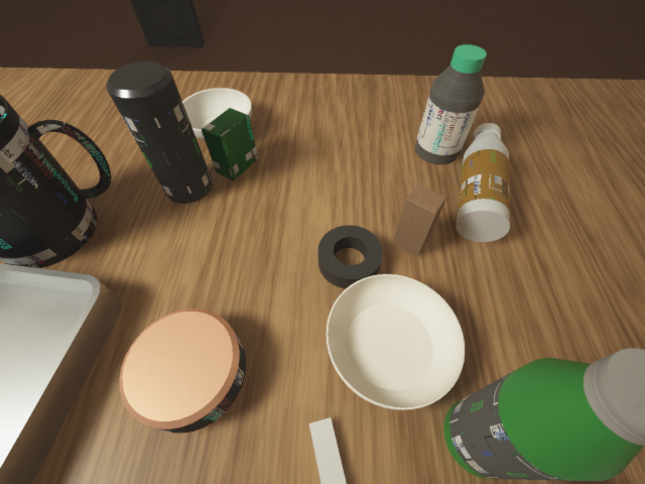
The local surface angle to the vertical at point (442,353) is 51°.
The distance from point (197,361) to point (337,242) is 0.157m.
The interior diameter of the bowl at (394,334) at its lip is 0.104m.
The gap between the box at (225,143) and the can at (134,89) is 0.010m.
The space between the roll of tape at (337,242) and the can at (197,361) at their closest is 0.094m.
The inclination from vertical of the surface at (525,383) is 21°.
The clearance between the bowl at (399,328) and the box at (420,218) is 0.043m.
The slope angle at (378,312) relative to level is 0°.
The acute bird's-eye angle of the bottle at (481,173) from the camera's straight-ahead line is 18°.
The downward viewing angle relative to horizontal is 55°.
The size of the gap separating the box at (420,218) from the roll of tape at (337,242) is 0.019m.
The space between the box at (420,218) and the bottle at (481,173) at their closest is 0.027m.
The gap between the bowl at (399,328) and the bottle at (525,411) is 0.010m.
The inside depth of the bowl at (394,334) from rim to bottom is 0.024m.
